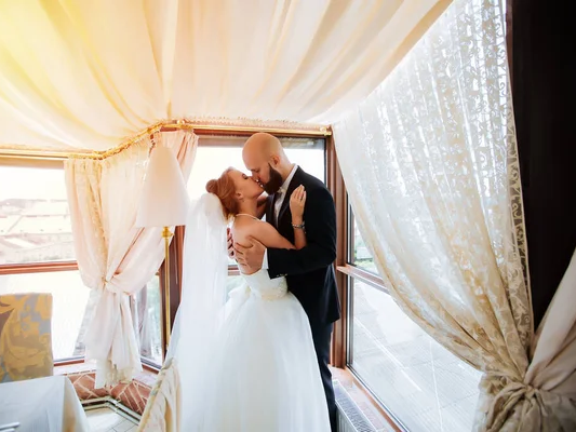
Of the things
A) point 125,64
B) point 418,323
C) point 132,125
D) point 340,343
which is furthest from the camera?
point 340,343

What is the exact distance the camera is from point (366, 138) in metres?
1.27

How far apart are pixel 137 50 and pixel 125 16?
181 millimetres

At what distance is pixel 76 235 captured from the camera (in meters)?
2.18

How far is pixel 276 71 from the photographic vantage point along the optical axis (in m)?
1.22

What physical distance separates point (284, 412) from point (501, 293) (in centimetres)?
95

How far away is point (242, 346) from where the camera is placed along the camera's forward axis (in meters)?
1.21

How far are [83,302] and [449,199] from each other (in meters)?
3.04

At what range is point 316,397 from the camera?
4.02 feet

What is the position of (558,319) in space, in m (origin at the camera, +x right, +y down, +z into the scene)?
(0.62, 0.24, 0.62)

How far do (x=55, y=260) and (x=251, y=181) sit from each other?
7.30 feet

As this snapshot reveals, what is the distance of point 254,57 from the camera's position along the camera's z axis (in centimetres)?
113

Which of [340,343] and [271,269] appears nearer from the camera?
[271,269]

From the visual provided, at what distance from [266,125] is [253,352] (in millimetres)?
1580

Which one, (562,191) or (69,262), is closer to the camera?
(562,191)

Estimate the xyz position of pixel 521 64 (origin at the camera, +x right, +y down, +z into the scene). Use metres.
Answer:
(0.61, -0.40, 0.70)

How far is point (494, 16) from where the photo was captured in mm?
714

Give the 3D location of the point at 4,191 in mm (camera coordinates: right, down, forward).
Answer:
(-2451, -210, 2228)

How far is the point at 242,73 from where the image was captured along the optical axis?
1248mm

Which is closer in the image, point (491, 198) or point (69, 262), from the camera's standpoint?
point (491, 198)

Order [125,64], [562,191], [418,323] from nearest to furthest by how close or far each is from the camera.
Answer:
[562,191] < [418,323] < [125,64]

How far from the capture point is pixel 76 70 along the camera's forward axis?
3.87 ft

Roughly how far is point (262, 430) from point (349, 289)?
4.13ft
